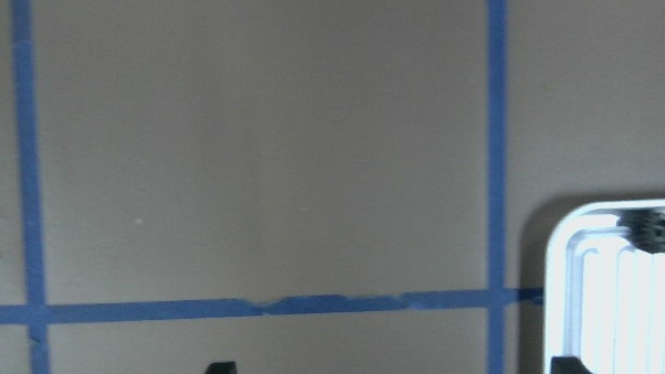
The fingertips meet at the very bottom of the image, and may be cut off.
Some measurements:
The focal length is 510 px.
**Question:** Would you say the small black bearing gear at [655, 233] is left or right of the gripper?
**Answer:** For alignment with the small black bearing gear at [655, 233], the direction of travel is right.

**Question:** In the camera's picture, would you move the gripper up or down to point at the small black bearing gear at [655, 233]?
**Answer:** In the camera picture, the jaws need to travel toward the small black bearing gear at [655, 233] by going up.

**Question:** How far past the fingertips, in the pointing direction, is the small black bearing gear at [655, 233]? Round it.
**Answer:** The approach-axis offset between the TCP and the small black bearing gear at [655, 233] is 4 in.

